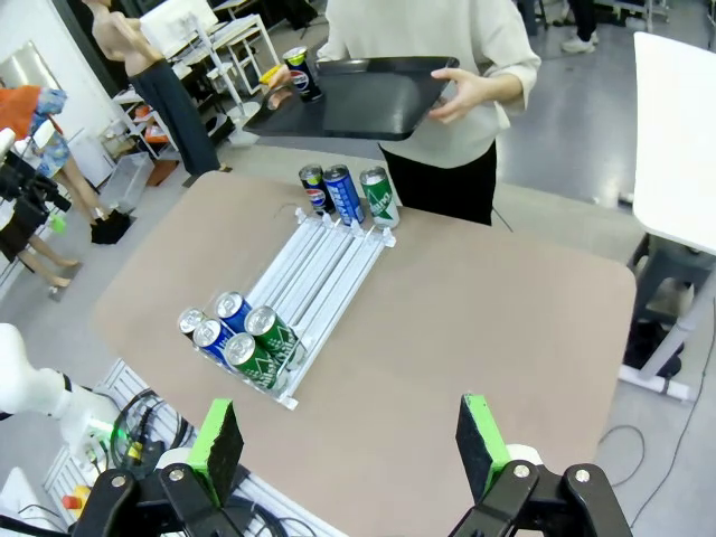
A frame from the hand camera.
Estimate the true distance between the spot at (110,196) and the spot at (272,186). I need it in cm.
299.1
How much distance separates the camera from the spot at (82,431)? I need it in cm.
78.1
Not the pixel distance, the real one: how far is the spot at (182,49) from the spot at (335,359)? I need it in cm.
335.8
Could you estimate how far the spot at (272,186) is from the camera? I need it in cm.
101.6
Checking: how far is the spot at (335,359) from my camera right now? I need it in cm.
67.9
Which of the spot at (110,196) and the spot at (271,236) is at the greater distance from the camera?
spot at (110,196)
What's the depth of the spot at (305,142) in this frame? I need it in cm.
278.6
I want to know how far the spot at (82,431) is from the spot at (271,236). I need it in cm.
68.3
